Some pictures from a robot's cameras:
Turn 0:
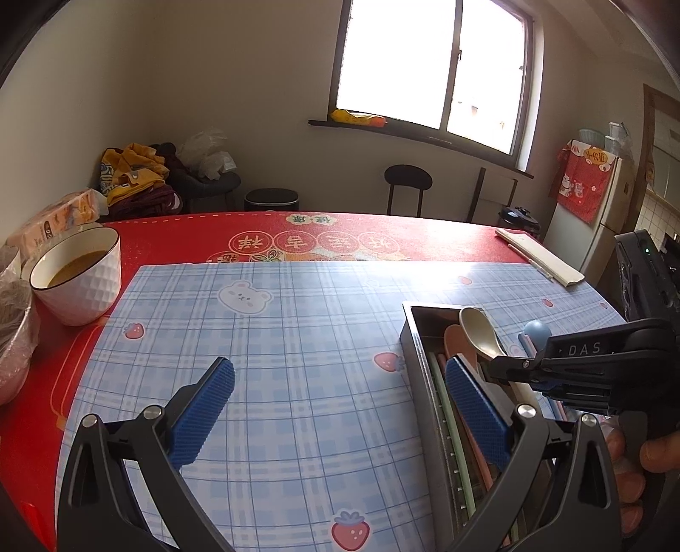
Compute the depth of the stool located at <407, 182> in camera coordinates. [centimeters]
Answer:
119.3 cm
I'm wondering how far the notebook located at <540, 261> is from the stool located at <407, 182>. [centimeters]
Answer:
85.0 cm
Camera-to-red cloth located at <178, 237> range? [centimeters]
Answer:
39.2 cm
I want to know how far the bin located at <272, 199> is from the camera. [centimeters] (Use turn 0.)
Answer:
100.9 cm
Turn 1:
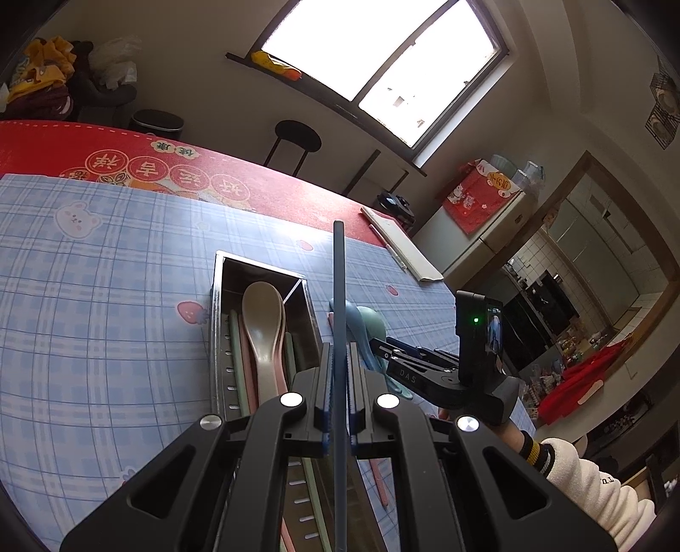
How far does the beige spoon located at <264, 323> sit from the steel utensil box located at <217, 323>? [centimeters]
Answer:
5.8 cm
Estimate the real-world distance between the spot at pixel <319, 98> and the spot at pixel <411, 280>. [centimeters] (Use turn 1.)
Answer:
104.7 cm
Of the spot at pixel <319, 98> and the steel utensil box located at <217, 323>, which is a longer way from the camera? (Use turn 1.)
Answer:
the spot at pixel <319, 98>
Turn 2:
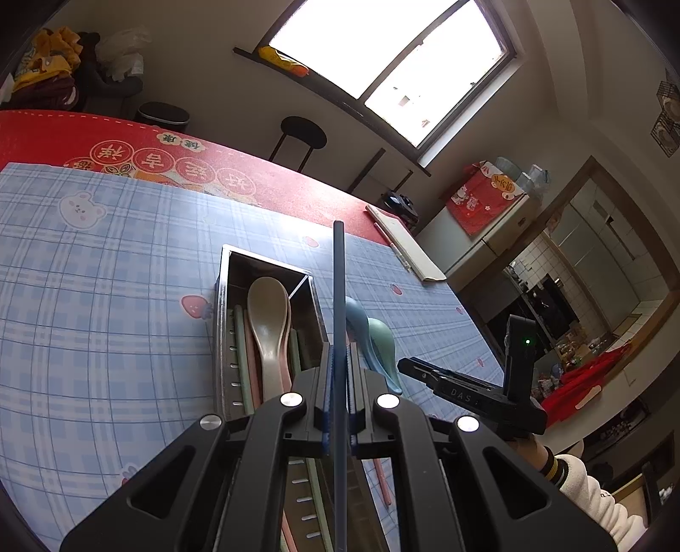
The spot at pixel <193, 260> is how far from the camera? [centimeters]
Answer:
23.2 cm
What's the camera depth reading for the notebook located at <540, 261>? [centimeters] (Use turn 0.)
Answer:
48.0 cm
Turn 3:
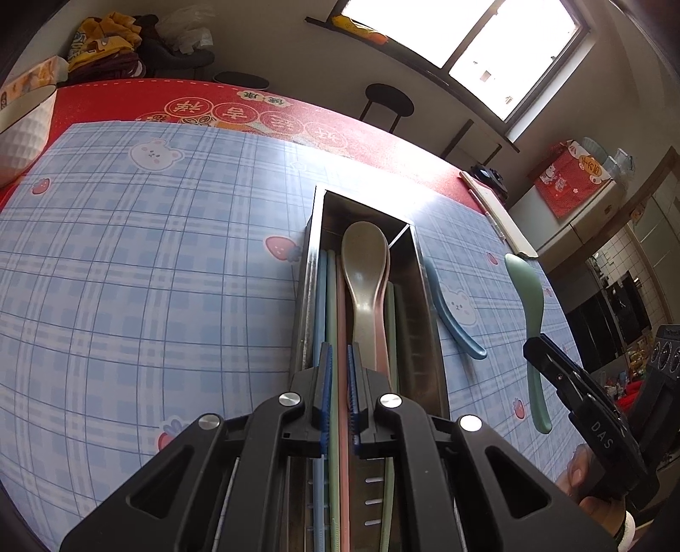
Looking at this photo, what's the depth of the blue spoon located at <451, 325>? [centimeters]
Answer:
23.3 cm
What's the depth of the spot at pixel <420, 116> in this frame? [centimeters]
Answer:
113.9 cm
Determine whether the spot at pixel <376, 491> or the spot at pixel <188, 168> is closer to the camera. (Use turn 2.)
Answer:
the spot at pixel <376, 491>
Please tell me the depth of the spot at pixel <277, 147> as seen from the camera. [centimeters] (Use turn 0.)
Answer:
104.6 cm
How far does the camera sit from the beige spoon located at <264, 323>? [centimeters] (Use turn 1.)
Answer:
22.4 cm
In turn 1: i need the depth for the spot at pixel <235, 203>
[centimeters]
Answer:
36.4 cm
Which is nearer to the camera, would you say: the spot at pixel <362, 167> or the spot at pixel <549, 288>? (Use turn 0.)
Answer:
the spot at pixel <549, 288>
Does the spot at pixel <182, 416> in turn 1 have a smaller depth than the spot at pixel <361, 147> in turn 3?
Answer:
yes
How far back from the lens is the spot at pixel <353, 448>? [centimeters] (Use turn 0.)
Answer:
16.4 cm
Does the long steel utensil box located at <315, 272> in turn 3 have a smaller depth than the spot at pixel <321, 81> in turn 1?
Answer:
yes
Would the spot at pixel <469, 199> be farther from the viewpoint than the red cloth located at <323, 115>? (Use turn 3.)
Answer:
yes
